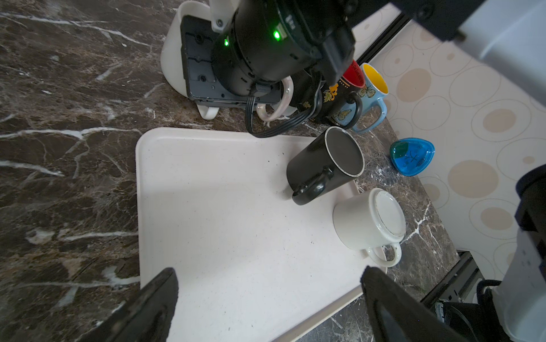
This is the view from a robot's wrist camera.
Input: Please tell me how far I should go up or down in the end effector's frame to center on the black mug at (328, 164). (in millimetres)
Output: 22 down
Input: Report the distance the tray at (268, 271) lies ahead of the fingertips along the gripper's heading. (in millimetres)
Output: 109
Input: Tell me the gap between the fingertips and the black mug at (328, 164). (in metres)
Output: 0.196
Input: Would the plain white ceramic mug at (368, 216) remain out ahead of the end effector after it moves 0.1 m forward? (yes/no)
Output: yes
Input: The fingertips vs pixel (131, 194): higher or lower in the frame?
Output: lower
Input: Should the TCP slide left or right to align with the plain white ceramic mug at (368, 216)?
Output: right
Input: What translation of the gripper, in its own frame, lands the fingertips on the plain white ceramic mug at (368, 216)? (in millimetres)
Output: 150 to the right, 98 down and 166 forward
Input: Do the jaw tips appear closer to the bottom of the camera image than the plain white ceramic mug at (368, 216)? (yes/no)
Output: yes
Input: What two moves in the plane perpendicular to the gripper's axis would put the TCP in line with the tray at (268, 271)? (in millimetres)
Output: 1 to the left and 135 down
